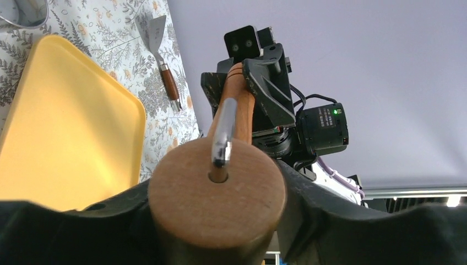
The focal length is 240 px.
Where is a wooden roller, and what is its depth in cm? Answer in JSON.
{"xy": [218, 200], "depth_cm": 6.8}
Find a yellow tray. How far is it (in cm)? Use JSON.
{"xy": [72, 137], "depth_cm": 30.4}
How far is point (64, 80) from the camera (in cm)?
29.9
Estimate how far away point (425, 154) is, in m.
0.79
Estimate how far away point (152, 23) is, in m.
0.51
